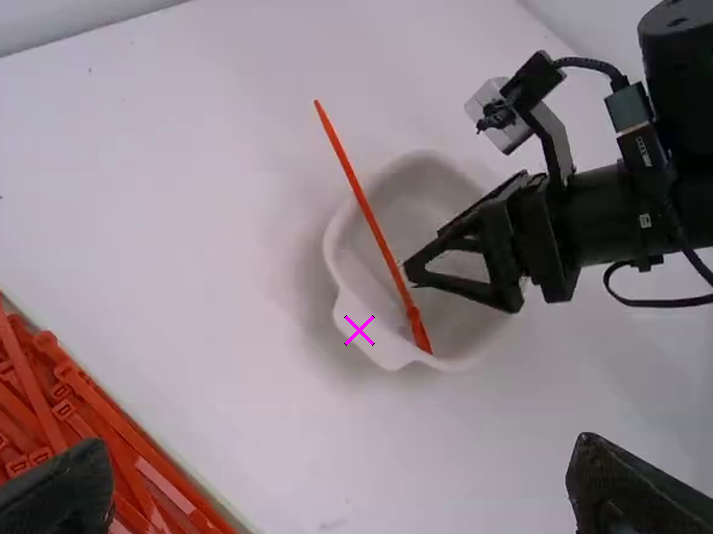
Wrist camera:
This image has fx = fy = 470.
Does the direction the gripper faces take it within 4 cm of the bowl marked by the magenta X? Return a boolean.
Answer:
false
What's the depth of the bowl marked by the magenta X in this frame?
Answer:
Around 29.4 cm.
